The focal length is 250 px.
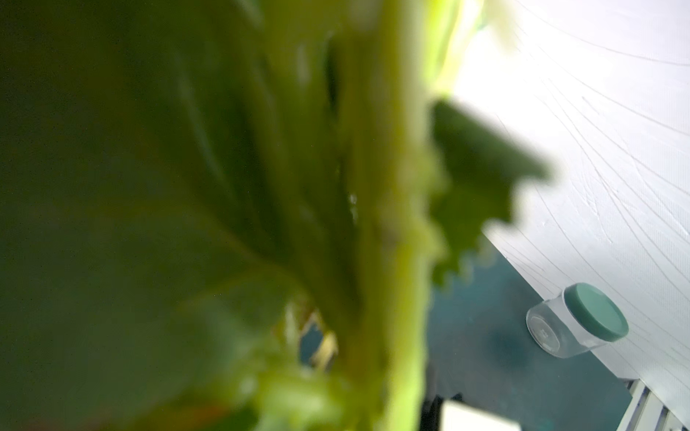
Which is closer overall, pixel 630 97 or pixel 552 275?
pixel 630 97

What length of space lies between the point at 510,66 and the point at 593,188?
0.955ft

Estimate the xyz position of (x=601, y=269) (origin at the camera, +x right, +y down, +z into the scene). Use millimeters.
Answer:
(483, 95, 471)

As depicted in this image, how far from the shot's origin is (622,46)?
15.84 inches

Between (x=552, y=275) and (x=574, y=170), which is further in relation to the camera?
(x=552, y=275)

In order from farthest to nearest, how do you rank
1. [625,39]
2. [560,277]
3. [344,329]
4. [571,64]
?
[560,277] > [571,64] > [625,39] > [344,329]

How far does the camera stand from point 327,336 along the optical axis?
0.064 metres

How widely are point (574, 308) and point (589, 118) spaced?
1.049 feet

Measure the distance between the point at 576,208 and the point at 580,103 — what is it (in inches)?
7.30

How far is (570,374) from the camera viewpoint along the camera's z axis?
431mm

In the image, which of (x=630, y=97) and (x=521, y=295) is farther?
(x=521, y=295)

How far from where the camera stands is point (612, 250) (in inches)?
17.89

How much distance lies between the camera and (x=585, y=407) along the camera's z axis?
1.315 feet

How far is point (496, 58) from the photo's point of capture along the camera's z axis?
1.849ft

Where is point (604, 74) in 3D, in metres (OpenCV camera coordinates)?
(0.452, -0.230, 0.425)

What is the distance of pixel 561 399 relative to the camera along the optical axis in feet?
1.303

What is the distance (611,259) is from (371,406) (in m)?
0.622

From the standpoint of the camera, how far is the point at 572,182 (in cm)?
48.4

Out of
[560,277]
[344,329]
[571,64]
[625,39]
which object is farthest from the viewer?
[560,277]

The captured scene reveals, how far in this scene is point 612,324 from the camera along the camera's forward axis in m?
0.378

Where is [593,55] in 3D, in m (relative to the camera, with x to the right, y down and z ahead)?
(0.441, -0.266, 0.432)

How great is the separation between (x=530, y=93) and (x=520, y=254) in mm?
336

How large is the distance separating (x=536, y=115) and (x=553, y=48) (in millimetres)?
117
